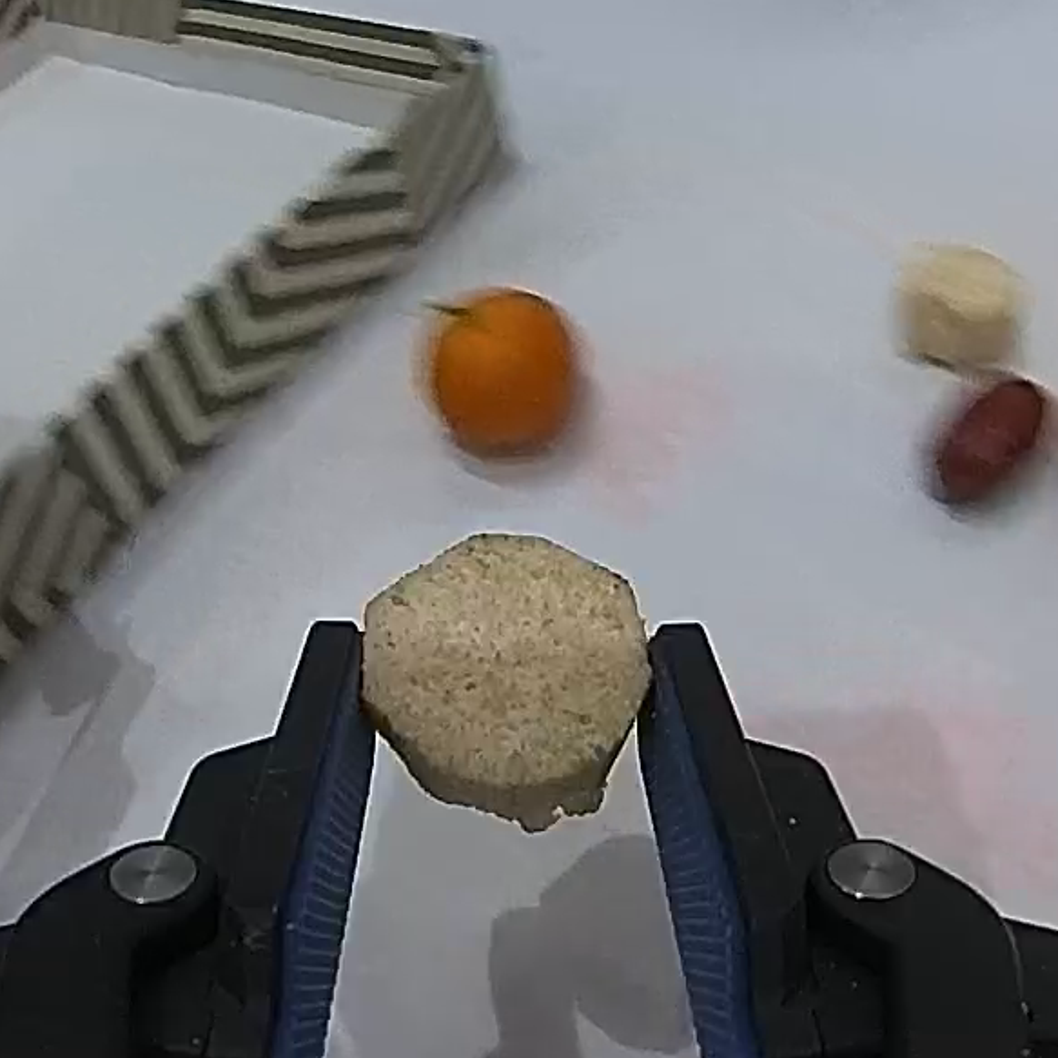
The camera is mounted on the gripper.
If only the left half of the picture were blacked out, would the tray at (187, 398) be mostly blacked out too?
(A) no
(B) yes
(B) yes

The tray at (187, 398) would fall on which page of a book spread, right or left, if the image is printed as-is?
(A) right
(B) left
(B) left

